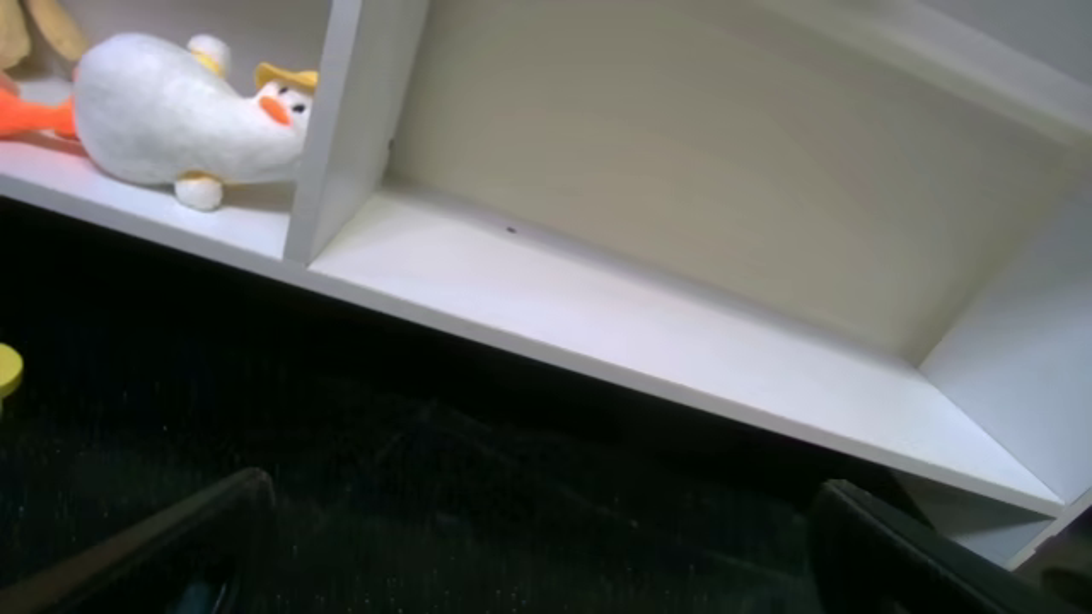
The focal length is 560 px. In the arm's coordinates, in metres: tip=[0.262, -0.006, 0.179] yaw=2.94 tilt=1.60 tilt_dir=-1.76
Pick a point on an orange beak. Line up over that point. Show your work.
Orange beak: at (275, 110)
Where the gripper would land: below the picture
Offset right in the picture ≈ -0.155 m
Offset up in the picture ≈ 0.245 m
Picture right, in the arm's axes = (cos(yaw), sin(yaw)) = (cos(2.94), sin(2.94)) = (-0.980, 0.200)
Picture up, in the arm's axes = (-sin(yaw), cos(yaw)) = (-0.200, -0.980)
Move = offset right × picture right + offset up × picture up = -0.155 × (-0.980, 0.200) + 0.245 × (-0.200, -0.980) = (0.103, -0.271) m
New position = tip + move = (0.262, -0.006) + (0.103, -0.271) = (0.365, -0.277) m
Length of the move = √(0.103² + (-0.271)²) = 0.290 m
Lined up before moving (within 0.02 m)? 0.290 ≥ 0.02, so no
